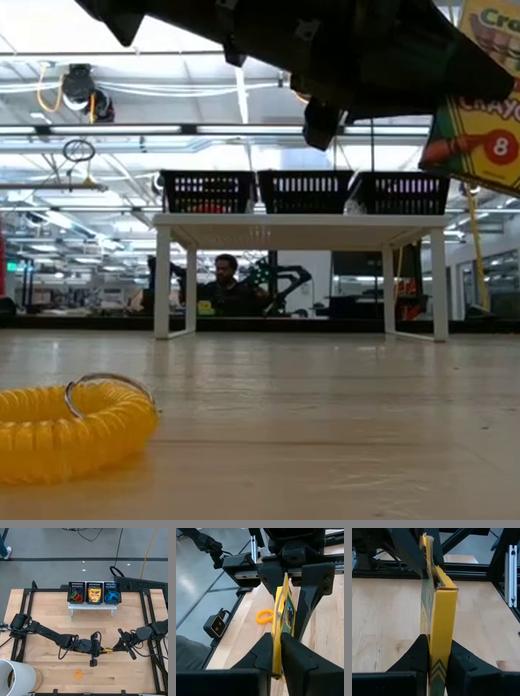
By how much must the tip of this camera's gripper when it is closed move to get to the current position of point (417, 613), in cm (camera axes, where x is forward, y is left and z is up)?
(21.2, 3.9, 1.8)

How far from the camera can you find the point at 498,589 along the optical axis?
42.5cm

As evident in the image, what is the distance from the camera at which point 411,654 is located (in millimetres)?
73

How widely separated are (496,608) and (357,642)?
307 mm

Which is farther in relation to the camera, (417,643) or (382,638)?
(382,638)

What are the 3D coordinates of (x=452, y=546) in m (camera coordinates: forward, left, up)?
(0.367, -0.037, 0.156)

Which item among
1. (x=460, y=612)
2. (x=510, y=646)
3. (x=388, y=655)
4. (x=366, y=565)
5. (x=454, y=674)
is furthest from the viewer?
(x=366, y=565)

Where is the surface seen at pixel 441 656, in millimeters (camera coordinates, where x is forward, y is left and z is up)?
(76, -3, -22)

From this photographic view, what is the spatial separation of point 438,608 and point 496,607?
33.5 cm

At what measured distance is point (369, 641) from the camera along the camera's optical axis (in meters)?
0.256

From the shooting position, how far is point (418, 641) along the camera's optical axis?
91 mm

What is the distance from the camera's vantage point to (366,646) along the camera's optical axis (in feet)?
0.812

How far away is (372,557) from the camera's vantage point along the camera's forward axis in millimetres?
381

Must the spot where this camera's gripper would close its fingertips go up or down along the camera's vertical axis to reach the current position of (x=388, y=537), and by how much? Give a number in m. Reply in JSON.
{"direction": "up", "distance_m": 0.085}

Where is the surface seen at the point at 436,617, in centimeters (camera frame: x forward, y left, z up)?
(6.9, 0.0, -0.2)

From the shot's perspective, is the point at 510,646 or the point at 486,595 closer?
the point at 510,646

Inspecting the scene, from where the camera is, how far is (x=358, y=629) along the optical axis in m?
0.271

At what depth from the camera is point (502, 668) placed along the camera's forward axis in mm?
258

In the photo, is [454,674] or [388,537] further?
[388,537]

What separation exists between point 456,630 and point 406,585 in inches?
7.02

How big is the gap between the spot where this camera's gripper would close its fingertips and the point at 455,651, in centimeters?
3.3

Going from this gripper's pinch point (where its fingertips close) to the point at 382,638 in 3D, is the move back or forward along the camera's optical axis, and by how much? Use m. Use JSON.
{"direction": "forward", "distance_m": 0.154}

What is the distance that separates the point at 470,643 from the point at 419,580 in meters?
0.223

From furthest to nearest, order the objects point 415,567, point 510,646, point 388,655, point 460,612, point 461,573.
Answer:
1. point 461,573
2. point 460,612
3. point 510,646
4. point 388,655
5. point 415,567

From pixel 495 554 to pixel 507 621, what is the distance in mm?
181

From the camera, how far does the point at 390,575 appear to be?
0.400 metres
